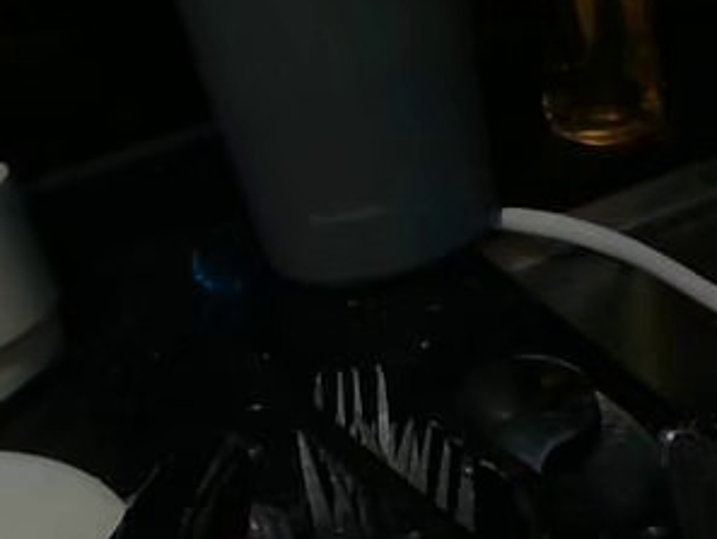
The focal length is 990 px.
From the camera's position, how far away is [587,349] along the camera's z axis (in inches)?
12.70

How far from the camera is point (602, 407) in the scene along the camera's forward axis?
26.1 cm

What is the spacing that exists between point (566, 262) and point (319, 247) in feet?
0.366

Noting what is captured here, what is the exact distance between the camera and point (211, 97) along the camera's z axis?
1.300ft

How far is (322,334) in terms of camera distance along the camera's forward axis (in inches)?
15.32

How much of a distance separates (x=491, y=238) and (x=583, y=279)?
44 mm

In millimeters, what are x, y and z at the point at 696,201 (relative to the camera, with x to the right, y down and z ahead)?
(157, -31, 454)

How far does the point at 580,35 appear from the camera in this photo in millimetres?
462

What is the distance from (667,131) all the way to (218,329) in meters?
0.242

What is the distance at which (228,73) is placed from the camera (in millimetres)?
378

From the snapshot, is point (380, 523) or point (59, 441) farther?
point (59, 441)

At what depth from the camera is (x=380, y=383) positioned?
0.905 ft

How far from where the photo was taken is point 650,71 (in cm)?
47.3

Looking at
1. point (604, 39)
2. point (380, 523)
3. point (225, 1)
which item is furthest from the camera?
point (604, 39)

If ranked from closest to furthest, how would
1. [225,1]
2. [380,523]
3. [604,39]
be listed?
[380,523] → [225,1] → [604,39]

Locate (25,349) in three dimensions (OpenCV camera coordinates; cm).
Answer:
(-13.1, 3.2, 39.1)

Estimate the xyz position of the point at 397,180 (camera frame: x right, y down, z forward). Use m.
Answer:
(0.015, -0.035, 0.387)

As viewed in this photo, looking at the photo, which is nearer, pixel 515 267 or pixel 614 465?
pixel 614 465

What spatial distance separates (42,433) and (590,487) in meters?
0.217

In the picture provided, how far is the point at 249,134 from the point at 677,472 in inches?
12.03

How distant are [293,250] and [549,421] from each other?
17.4 cm

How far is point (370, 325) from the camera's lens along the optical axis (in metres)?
0.385
